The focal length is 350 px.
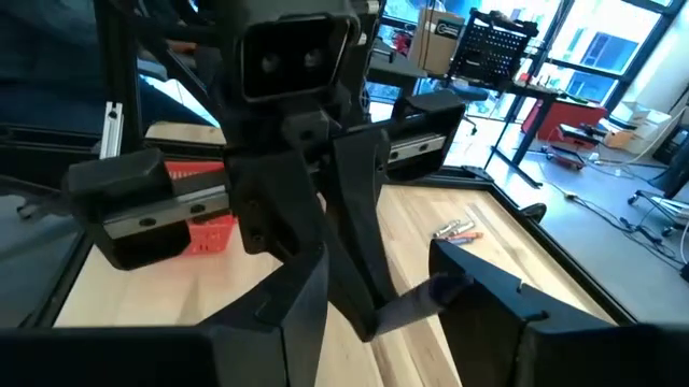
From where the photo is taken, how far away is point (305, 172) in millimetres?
143

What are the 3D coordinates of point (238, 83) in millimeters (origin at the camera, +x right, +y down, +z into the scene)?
(-47, -45, 143)

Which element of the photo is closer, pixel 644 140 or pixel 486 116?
pixel 486 116

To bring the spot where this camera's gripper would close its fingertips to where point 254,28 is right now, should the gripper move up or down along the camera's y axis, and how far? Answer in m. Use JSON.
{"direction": "up", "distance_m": 0.077}

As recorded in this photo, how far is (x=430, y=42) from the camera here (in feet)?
7.225

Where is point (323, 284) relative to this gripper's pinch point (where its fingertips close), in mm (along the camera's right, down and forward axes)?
(-18, 5, -21)

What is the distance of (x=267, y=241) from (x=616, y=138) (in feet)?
17.644

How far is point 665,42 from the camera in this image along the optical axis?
4081 mm

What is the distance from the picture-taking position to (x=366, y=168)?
153 mm

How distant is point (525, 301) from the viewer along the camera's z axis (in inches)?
2.59

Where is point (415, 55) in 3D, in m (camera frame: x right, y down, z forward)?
(0.416, -0.901, 2.272)

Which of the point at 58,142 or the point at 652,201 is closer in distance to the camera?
the point at 58,142

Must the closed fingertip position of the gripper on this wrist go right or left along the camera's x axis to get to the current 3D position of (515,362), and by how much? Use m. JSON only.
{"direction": "right", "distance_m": 0.018}

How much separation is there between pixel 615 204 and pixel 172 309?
386.4 cm

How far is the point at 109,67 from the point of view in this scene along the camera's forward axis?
0.481 metres

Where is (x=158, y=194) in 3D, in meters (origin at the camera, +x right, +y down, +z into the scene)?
(-0.078, 0.000, 0.141)

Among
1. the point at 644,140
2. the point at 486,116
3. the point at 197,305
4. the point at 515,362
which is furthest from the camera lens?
the point at 644,140

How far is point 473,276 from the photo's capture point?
0.078 meters

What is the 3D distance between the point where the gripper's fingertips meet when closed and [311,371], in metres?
0.042

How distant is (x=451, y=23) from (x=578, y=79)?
284.3 cm

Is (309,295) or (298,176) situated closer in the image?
(309,295)

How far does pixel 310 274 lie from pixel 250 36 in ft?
0.306

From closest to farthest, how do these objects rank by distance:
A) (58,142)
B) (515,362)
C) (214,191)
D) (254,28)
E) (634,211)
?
1. (515,362)
2. (254,28)
3. (214,191)
4. (58,142)
5. (634,211)

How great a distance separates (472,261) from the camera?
0.086 meters

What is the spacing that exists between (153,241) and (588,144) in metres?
4.608

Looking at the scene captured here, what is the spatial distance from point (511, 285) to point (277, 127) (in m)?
0.119

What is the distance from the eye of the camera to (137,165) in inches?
5.12
